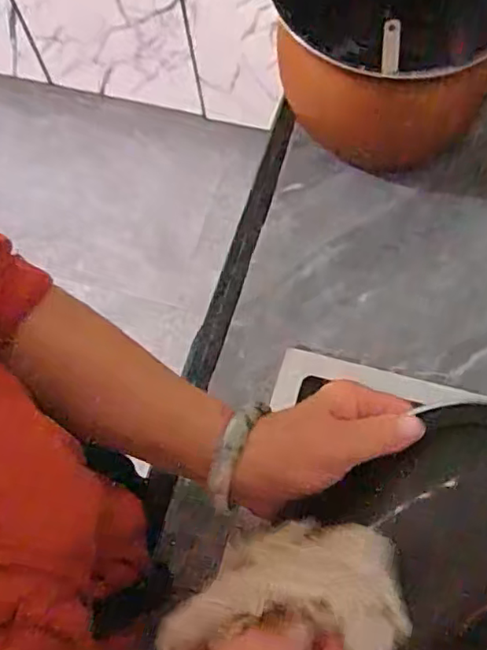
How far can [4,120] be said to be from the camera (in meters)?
1.767

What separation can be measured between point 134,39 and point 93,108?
26.4 centimetres

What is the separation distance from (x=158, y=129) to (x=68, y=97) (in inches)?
9.48

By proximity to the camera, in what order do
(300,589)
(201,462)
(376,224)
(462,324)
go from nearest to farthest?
(300,589) → (201,462) → (462,324) → (376,224)

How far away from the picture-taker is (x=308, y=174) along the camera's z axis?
2.232 feet

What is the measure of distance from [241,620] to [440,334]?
0.414 meters

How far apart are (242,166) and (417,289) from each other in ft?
3.974

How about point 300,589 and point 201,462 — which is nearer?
point 300,589

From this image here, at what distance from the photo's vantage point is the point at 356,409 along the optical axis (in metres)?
0.316

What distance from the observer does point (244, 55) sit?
5.017ft

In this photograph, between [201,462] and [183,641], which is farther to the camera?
[201,462]

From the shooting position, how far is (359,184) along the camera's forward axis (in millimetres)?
668

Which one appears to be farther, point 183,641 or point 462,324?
point 462,324

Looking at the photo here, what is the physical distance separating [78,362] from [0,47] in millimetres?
1558

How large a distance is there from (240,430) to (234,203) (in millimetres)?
1475

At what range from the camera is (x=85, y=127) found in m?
1.778

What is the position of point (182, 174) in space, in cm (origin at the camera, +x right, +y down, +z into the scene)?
(-15.4, -37.7, 177.0)

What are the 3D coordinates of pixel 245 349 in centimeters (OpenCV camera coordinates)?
(0.5, 3.1, 58.4)

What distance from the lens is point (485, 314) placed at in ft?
1.909

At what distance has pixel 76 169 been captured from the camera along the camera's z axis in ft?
5.798

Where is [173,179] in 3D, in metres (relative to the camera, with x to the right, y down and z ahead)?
(-0.178, -0.364, 1.769)

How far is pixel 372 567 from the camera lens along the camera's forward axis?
0.255 metres

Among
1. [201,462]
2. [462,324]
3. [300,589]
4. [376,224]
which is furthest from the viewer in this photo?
[376,224]
